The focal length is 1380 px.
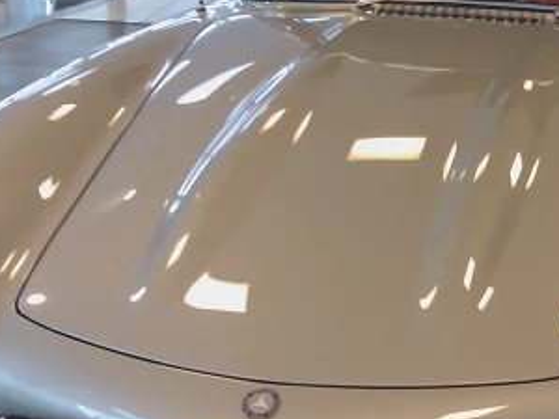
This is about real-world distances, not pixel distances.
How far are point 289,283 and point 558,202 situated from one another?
517 mm

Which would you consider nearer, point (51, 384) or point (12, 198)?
point (51, 384)

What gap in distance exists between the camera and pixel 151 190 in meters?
2.56

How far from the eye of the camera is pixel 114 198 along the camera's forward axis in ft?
8.40

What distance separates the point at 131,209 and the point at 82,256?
0.15 meters

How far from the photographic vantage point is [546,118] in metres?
2.70

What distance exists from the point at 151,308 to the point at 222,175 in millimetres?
383

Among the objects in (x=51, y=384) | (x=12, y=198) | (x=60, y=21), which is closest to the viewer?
(x=51, y=384)

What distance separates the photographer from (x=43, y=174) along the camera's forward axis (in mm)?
2651

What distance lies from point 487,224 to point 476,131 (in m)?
0.33

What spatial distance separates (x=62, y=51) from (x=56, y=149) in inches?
197

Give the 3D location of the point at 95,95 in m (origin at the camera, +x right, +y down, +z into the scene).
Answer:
(-0.38, -0.24, 2.95)

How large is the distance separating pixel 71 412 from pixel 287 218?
1.76 feet

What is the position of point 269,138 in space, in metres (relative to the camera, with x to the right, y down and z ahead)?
(-0.02, -0.14, 2.66)

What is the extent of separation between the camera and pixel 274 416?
2.01 m

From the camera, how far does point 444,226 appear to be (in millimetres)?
2353

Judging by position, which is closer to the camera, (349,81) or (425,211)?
(425,211)

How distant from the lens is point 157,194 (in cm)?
254

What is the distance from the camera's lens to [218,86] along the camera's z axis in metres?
2.93

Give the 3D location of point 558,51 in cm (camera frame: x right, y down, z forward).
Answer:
(63, -36, 306)

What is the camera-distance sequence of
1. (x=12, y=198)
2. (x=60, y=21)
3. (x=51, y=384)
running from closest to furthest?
1. (x=51, y=384)
2. (x=12, y=198)
3. (x=60, y=21)

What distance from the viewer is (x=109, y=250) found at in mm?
2410

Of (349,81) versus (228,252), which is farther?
(349,81)
